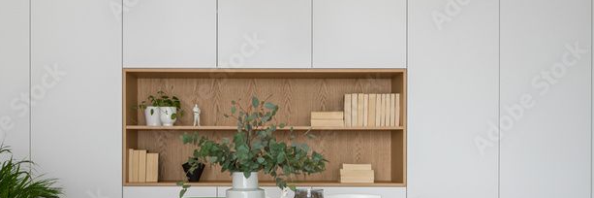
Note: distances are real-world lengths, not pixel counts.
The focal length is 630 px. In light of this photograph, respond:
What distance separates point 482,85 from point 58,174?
108 inches

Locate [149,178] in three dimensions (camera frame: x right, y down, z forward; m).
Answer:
(-0.96, 0.51, 4.03)

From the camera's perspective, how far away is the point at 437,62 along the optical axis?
4067 mm

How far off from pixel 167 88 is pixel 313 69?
1.08 m

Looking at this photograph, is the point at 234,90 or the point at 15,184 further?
the point at 234,90

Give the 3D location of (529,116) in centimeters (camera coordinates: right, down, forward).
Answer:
(148, 12, 409)

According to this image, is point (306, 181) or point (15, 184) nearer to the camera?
point (15, 184)

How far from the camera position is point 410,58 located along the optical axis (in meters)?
4.06

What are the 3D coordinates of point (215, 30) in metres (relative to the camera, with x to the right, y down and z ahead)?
(-0.52, -0.43, 3.97)

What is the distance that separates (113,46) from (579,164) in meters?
3.06

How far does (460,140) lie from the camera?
4.05 m

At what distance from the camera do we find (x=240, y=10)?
398 cm

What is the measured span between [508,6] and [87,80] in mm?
2721

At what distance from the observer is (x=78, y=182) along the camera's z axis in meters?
3.87

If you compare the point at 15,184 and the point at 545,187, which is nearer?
the point at 15,184

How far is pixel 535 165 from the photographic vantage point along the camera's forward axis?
4084 mm

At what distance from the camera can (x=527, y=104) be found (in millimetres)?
4088

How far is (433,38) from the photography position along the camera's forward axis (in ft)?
13.4

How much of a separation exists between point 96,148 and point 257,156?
1.81 meters

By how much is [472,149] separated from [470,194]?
0.93 ft

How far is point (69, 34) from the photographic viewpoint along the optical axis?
12.8 feet
